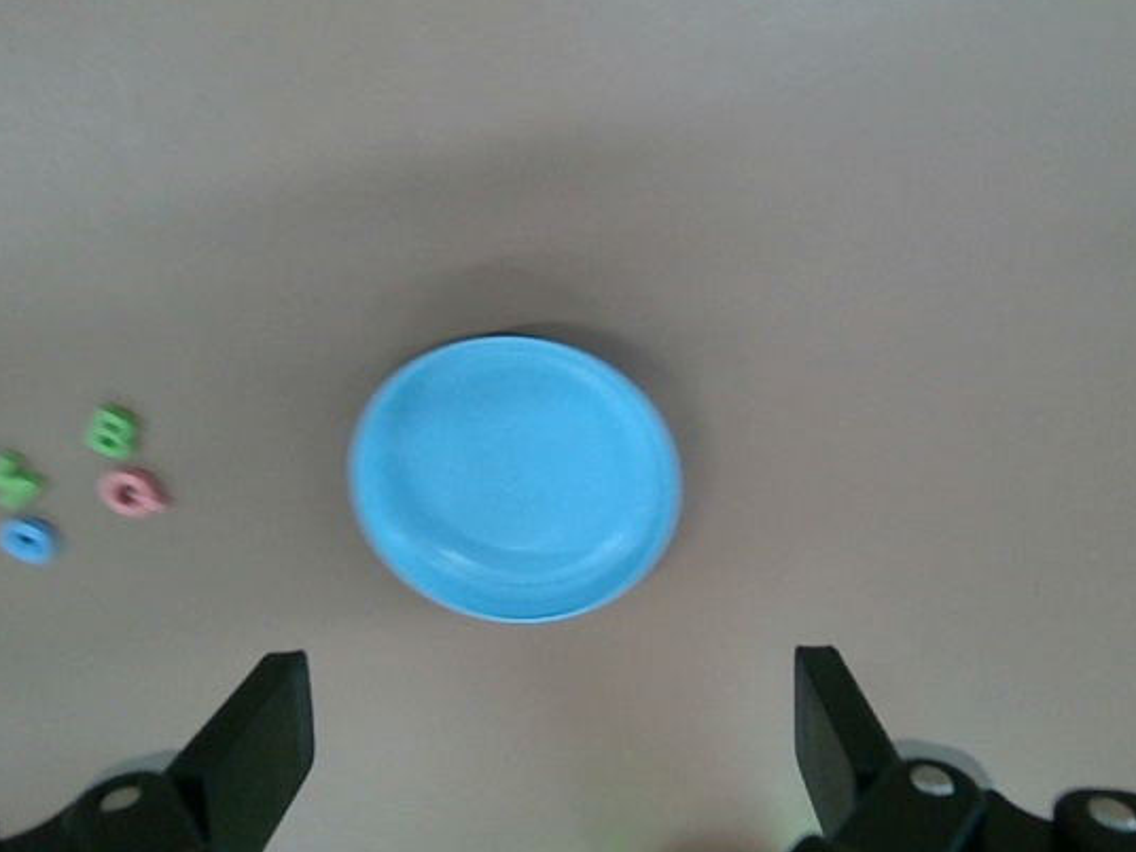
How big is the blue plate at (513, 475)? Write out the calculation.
Real size ≈ 20.1 cm
Opposite edges: (350, 480), (679, 480)
Apparent size = 679 - 350 = 329 px
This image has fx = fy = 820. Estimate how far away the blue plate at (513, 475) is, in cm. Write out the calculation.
Depth = focal length * real size / apparent size = 820 * 20.1 / 329 = 50.1 cm
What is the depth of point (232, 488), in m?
0.541
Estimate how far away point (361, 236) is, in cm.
47.6
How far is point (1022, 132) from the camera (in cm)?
43.8
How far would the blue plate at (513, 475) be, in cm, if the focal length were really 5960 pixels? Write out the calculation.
Depth = focal length * real size / apparent size = 5960 * 20.1 / 329 = 364.1 cm
